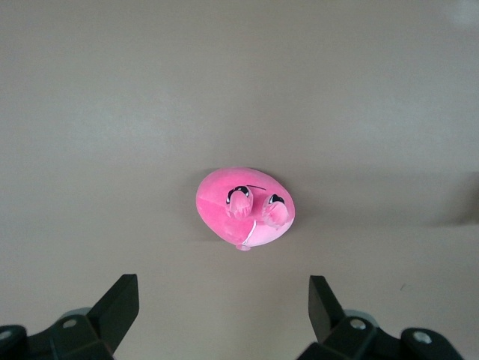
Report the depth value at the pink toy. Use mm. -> 463 millimetres
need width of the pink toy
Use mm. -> 176 millimetres
